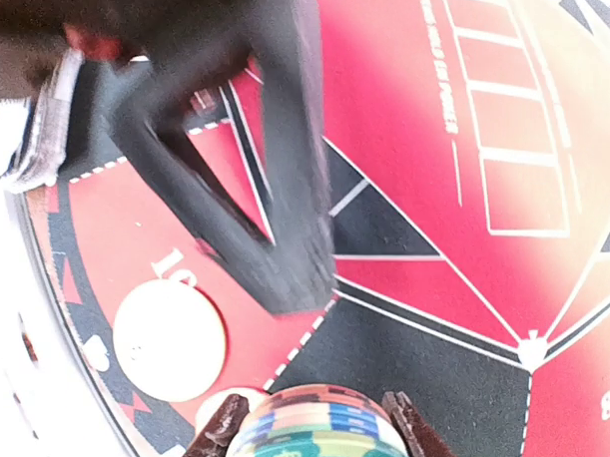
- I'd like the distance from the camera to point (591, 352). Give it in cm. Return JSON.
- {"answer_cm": 11.1}
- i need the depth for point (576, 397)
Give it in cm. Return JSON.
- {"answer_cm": 10.7}
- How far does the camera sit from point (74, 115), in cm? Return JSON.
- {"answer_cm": 14.9}
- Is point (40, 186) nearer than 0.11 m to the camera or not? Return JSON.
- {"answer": false}
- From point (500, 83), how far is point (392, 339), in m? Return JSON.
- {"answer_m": 0.134}
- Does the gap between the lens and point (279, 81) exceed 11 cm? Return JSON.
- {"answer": false}
